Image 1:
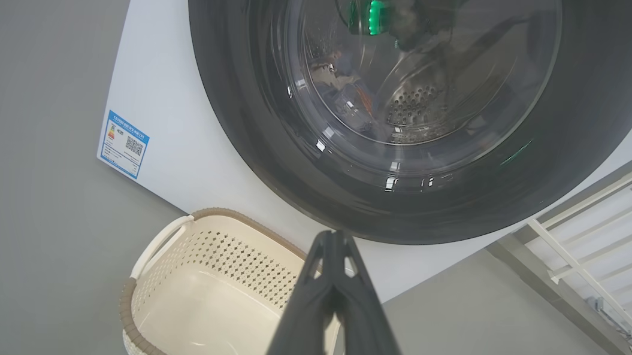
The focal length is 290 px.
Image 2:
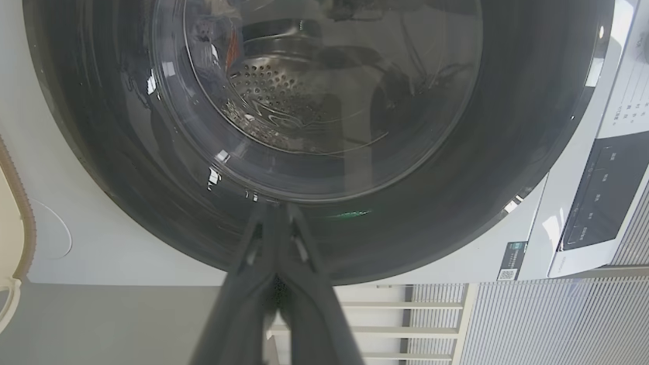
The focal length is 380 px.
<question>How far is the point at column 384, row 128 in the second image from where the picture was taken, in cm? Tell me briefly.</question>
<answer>Roughly 41.8 cm.</answer>
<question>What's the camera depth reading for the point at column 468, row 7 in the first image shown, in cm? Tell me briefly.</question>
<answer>Approximately 32.7 cm.</answer>
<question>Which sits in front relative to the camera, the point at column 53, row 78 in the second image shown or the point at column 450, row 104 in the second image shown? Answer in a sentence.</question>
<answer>The point at column 53, row 78 in the second image shown is nearer the lens.</answer>
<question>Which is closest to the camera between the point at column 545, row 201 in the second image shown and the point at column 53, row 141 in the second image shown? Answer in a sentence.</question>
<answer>The point at column 53, row 141 in the second image shown is closer to the camera.</answer>
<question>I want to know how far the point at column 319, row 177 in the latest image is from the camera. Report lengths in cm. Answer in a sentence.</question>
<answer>It's about 43.6 cm away.</answer>
